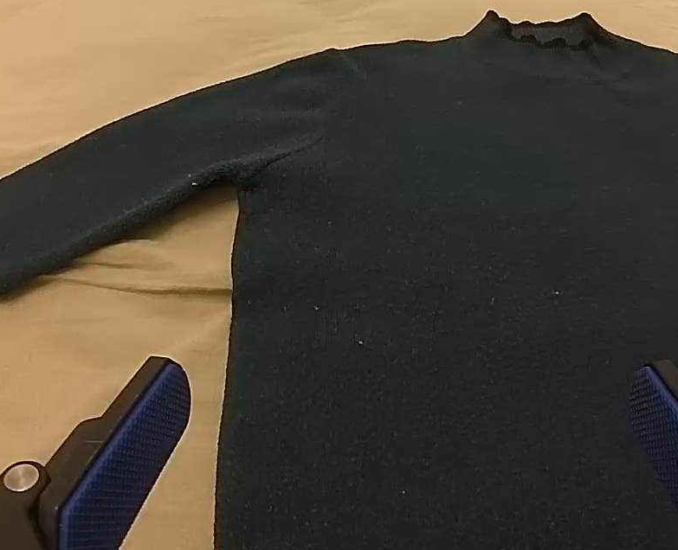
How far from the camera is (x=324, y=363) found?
0.257 metres

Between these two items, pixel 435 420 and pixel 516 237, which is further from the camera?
pixel 516 237

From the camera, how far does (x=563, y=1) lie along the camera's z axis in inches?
20.41

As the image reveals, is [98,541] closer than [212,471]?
Yes

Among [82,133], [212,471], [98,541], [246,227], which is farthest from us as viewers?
[82,133]

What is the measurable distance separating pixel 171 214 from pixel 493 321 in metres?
0.209

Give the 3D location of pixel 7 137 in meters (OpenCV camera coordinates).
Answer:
(-0.312, -0.114, 0.417)

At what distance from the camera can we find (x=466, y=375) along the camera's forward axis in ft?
0.808

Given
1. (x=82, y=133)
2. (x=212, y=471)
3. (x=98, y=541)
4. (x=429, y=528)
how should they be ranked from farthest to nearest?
(x=82, y=133), (x=212, y=471), (x=429, y=528), (x=98, y=541)

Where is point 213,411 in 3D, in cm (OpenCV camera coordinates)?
(-6.6, 7.1, 26.7)

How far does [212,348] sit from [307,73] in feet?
0.792

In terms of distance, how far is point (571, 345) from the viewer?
24.6 centimetres

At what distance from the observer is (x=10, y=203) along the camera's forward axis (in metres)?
0.353

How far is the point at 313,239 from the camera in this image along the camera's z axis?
30.3 centimetres

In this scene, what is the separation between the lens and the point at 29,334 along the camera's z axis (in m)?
0.298

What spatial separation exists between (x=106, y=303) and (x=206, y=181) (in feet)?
0.329

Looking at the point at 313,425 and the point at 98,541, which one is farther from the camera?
the point at 313,425

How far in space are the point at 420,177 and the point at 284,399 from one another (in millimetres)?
163

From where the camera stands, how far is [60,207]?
0.342m

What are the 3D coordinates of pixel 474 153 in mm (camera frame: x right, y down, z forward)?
(89, -80, 340)

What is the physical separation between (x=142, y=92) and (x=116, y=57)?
8.7 cm

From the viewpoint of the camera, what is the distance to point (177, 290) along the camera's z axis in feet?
1.002

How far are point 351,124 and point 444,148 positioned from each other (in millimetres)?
69
